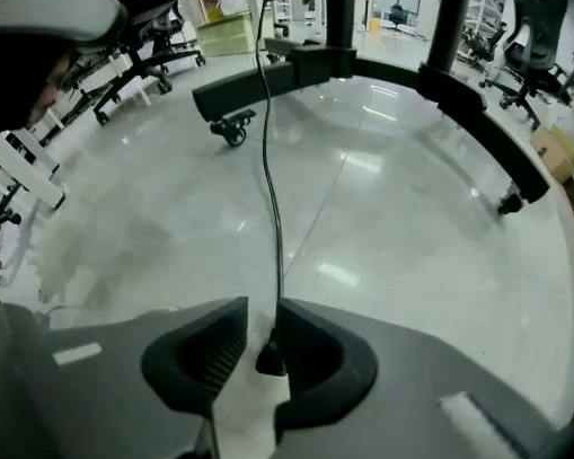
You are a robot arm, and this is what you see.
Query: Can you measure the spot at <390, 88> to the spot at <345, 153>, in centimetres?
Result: roughly 41.5 centimetres
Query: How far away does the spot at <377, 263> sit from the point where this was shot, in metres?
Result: roughly 0.189 metres
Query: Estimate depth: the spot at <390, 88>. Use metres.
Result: roughly 0.401 metres
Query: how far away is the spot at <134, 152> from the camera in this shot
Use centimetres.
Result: roughly 29.9 centimetres
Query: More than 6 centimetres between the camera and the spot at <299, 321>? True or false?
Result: true
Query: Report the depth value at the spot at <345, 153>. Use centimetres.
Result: roughly 26.4 centimetres
